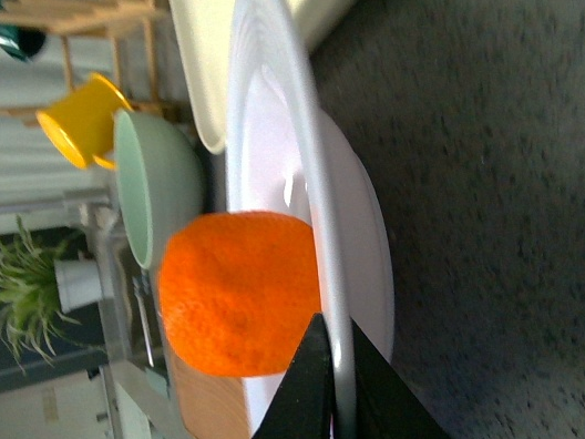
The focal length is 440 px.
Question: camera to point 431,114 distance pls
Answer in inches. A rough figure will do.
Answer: Approximately 6 in

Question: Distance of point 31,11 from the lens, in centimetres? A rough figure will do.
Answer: Approximately 49 cm

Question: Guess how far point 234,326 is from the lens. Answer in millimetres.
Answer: Approximately 149 mm

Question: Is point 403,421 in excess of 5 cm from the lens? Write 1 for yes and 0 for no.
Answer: 1

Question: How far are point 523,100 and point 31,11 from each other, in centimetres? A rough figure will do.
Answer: Approximately 54 cm

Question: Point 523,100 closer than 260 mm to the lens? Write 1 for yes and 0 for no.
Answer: 1

